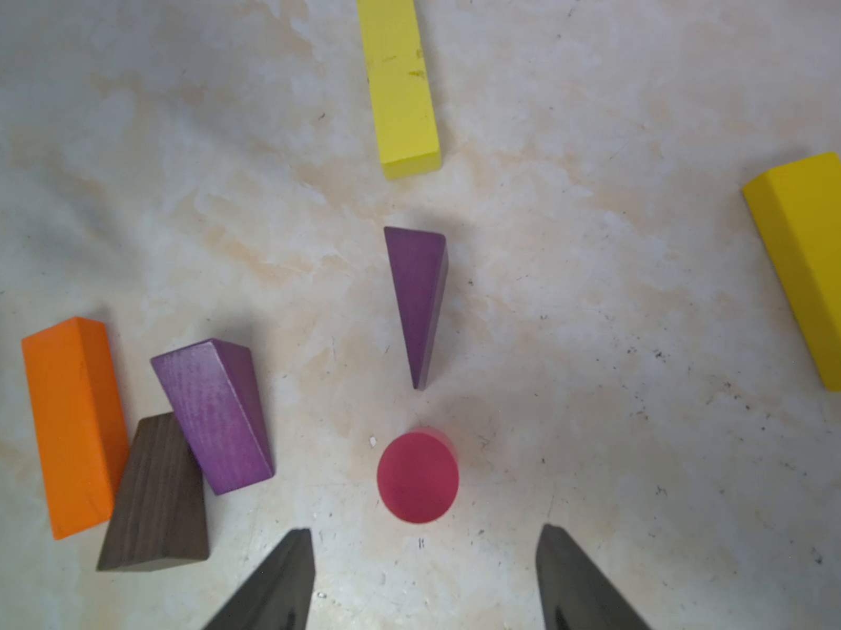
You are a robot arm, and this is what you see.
<question>How far do the arm's fingertips sit from the brown block at (156,534) in millimetres? Return JSON.</question>
<answer>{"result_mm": 128}</answer>
